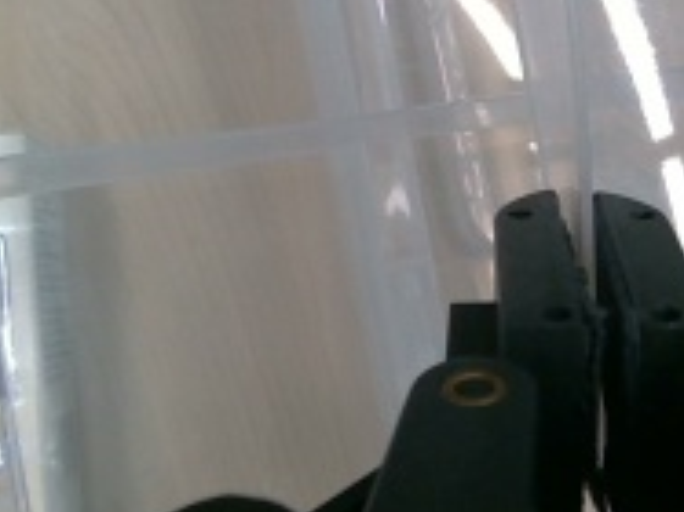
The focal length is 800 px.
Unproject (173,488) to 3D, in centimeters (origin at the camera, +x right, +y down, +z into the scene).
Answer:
(-4.6, 6.6, 24.6)

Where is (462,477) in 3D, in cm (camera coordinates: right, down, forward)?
(1.0, 1.7, 6.2)

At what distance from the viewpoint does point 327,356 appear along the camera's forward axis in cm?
25.5

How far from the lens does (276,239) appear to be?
0.256m

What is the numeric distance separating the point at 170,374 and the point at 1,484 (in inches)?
1.92

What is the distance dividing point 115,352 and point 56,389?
0.018 m

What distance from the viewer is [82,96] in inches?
9.90

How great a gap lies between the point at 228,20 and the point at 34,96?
60 millimetres

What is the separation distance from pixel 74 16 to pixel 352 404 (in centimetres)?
14.3

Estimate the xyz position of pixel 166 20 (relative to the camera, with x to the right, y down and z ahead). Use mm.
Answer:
(-52, -73, 256)

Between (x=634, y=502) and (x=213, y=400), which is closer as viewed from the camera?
(x=634, y=502)

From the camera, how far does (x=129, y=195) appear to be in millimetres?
252

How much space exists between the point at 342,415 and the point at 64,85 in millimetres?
128

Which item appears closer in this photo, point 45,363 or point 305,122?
point 45,363

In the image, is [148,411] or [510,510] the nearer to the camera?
[510,510]

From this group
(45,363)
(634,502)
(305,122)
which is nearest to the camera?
(634,502)

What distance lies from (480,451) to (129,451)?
196mm

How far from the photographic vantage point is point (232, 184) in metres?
0.256

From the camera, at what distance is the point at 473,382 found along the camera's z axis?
75 millimetres

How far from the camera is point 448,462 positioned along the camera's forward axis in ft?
0.211

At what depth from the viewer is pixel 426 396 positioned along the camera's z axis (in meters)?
0.073

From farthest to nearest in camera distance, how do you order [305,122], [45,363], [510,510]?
1. [305,122]
2. [45,363]
3. [510,510]

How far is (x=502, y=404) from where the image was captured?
0.231ft
